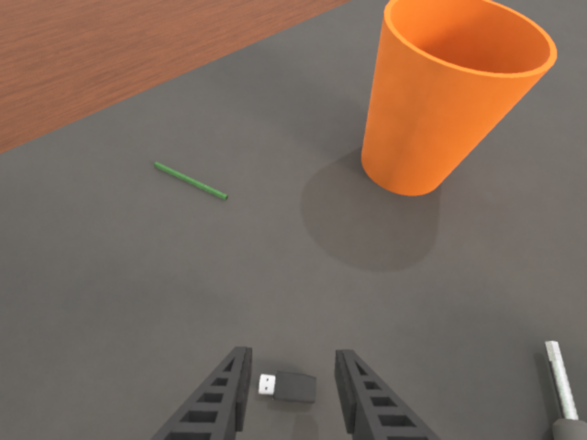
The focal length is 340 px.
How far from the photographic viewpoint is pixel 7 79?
1.564 metres

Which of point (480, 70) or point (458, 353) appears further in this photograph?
point (480, 70)

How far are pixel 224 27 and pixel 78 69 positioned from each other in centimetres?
83.3

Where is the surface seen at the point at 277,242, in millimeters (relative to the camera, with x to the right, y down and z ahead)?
(-10, 14, 205)

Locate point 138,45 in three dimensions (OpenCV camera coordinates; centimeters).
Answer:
(-83.0, -93.3, 181.5)

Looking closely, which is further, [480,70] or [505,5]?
[505,5]

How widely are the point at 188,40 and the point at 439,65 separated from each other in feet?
6.785

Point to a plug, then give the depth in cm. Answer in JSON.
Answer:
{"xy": [289, 387], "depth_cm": 15.3}

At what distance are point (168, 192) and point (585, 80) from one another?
419mm

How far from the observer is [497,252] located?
215 millimetres

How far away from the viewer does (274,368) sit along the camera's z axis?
16.4cm

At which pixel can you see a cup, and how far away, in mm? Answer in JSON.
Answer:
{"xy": [440, 95], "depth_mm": 163}

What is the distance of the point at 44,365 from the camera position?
15.6 cm

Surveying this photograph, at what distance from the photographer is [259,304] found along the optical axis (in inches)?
7.16

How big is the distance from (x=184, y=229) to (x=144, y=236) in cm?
2.3

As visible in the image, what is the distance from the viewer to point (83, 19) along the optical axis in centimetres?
191.4

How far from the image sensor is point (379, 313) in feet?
0.606

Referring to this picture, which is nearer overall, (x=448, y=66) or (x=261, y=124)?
(x=448, y=66)

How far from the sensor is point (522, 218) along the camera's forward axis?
0.764 feet
